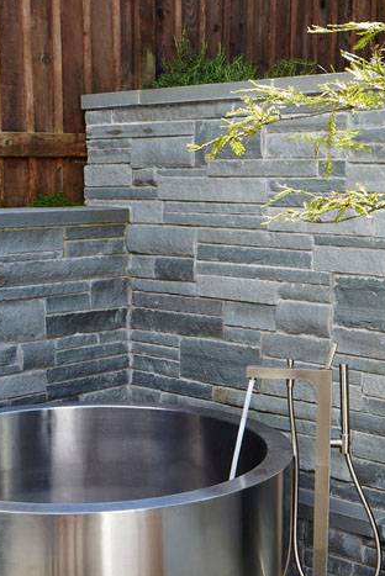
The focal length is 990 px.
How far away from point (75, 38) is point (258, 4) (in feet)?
3.22

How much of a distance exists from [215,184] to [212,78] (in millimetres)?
612

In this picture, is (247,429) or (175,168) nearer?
(247,429)

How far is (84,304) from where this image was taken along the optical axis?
3.53m

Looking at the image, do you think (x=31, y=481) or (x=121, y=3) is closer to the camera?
(x=31, y=481)

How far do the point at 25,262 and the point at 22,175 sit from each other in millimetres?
458

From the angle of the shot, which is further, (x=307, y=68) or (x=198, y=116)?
(x=307, y=68)

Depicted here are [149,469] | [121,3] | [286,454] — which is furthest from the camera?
[121,3]

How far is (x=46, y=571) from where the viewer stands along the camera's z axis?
222cm

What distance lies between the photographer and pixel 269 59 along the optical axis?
14.4 ft

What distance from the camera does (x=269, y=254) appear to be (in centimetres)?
321

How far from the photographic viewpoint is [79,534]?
7.25ft

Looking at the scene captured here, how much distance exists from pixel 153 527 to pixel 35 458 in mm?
927

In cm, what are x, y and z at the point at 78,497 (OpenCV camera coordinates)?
(-37, 68, 315)

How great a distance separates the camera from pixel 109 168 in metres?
3.71

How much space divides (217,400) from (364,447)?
63 cm

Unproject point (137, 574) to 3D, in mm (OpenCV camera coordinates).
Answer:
(-128, 666, 2254)

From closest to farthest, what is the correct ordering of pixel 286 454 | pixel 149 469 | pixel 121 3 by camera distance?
pixel 286 454 < pixel 149 469 < pixel 121 3

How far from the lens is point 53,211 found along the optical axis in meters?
3.40

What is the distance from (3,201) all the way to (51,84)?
0.48 m

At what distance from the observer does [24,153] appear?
11.8 feet

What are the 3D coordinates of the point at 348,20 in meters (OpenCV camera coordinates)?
(0.74, -1.27, 4.80)

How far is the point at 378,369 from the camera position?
293 centimetres
